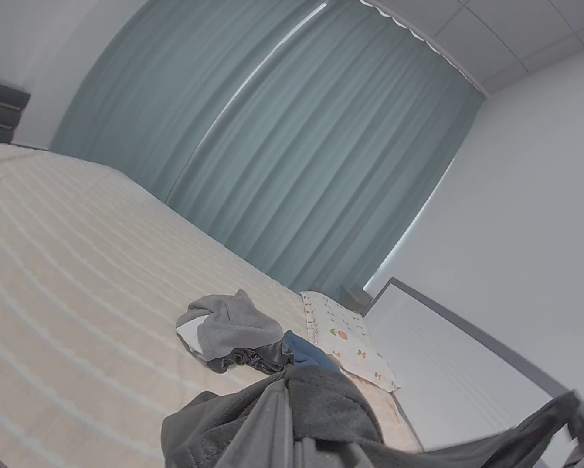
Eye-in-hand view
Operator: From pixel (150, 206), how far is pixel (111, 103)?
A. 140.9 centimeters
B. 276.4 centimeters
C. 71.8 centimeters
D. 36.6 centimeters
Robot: A. 140.9 centimeters
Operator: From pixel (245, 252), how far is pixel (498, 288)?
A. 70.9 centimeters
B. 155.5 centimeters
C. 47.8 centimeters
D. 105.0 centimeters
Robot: B. 155.5 centimeters
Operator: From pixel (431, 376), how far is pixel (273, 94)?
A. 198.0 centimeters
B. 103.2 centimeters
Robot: A. 198.0 centimeters
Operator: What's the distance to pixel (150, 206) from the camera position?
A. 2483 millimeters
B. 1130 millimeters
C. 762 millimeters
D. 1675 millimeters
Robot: B. 1130 millimeters
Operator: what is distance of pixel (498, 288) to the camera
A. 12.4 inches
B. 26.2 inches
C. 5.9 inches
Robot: B. 26.2 inches
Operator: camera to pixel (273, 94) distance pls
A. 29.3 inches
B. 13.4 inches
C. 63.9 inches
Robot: C. 63.9 inches
